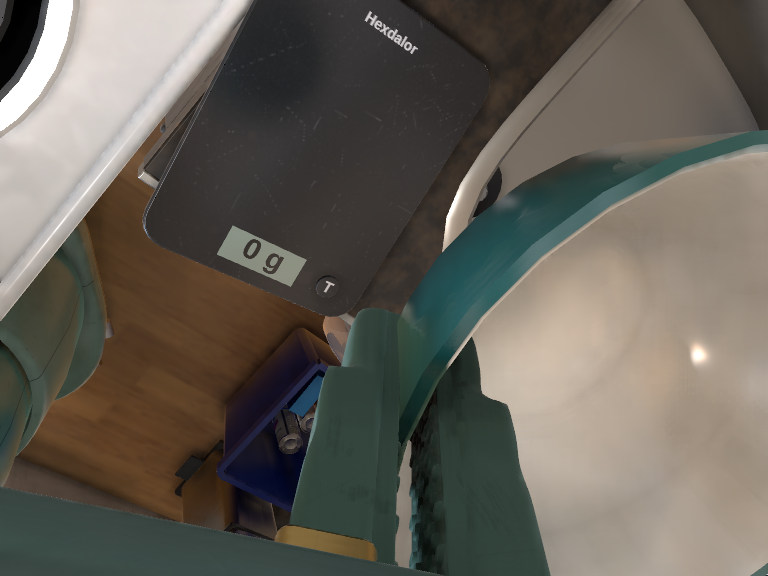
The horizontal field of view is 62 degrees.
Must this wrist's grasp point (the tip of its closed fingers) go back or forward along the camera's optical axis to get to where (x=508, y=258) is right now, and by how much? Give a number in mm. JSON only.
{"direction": "back", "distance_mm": 46}

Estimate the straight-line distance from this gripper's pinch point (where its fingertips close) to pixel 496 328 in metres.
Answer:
0.041

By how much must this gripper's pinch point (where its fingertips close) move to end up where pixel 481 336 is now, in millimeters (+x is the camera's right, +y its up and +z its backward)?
(22, 2, -30)

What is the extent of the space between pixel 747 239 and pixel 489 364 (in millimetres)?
76

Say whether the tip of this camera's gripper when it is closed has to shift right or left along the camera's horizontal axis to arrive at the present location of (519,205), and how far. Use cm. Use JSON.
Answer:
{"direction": "right", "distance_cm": 2.1}

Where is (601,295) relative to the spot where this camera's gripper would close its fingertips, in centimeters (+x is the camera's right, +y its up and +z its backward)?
(5.9, 1.3, -3.8)

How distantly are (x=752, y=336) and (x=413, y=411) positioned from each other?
0.417 feet

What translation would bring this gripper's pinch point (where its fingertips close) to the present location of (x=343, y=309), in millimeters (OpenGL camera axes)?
(-37, -1, -347)

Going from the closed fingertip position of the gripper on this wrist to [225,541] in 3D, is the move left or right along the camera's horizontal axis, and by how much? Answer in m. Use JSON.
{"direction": "left", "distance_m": 0.021}

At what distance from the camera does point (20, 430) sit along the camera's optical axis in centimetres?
81.2

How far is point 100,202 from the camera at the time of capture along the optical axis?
129.2cm

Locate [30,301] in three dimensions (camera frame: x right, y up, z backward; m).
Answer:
(-0.491, -0.019, -0.889)

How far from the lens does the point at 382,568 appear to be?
0.206ft

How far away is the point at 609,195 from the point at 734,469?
0.131m

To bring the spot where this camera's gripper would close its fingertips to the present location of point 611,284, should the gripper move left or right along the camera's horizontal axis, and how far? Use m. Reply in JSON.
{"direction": "right", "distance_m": 0.062}

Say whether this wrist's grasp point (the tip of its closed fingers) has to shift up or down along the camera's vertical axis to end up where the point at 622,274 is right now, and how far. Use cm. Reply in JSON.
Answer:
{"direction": "up", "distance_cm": 1.9}

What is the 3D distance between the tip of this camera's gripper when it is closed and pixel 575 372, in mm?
74

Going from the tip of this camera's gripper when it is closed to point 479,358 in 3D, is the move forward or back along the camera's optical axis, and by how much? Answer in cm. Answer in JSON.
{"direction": "forward", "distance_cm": 3.4}

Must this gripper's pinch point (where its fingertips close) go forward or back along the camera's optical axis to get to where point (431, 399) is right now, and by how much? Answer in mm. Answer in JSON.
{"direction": "back", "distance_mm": 29}

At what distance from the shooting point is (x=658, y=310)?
19.5cm
